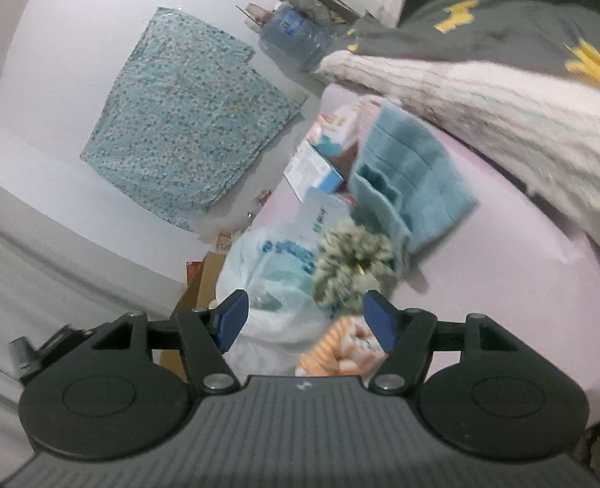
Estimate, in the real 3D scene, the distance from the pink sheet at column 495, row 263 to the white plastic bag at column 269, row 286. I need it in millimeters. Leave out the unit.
234

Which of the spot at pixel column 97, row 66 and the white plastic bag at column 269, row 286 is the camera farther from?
spot at pixel column 97, row 66

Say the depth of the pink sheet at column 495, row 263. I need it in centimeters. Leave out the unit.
18.9

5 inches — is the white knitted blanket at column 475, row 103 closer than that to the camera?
No

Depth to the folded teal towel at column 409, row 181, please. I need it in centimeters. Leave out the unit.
27.1

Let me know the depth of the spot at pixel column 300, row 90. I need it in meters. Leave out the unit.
1.703

